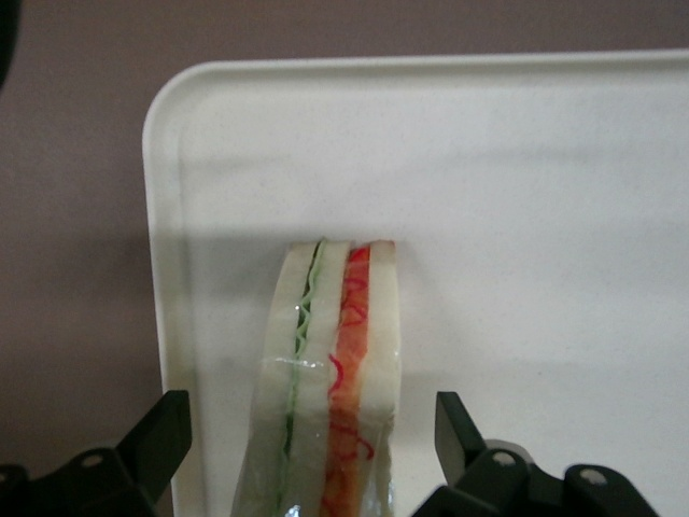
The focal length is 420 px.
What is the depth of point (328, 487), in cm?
12.2
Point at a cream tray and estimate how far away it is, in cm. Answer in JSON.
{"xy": [538, 215], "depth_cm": 18.3}
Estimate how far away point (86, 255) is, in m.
0.20
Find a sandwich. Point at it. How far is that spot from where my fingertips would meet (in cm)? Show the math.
Where the fingertips would meet: pixel (316, 397), depth ≈ 16.3 cm
Sandwich: pixel (328, 365), depth ≈ 12.8 cm
Ahead = object depth - fingertip depth = 12.8 - 16.3 = -3.5 cm
Right of the fingertips ≈ 0.6 cm
Down from the fingertips ≈ -2.1 cm
Distance = √(ahead² + right² + down²) = √((-3.5)² + 0.6² + (-2.1)²) = 4.1 cm
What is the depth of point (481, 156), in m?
0.18
